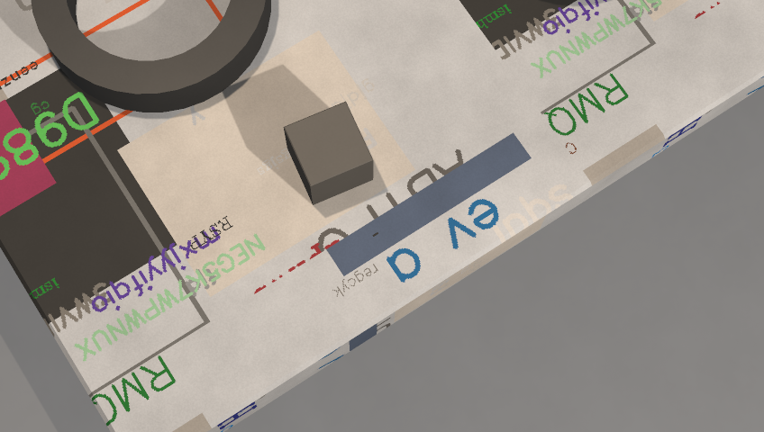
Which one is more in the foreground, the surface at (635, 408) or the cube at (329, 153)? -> cube at (329, 153)
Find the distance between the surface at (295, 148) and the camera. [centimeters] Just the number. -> 59.8
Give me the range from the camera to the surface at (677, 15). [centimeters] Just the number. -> 64.9
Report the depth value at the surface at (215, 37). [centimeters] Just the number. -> 61.8
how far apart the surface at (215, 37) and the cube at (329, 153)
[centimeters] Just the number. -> 7.7
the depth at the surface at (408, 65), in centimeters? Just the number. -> 64.1
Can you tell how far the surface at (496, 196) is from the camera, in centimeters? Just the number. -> 62.4
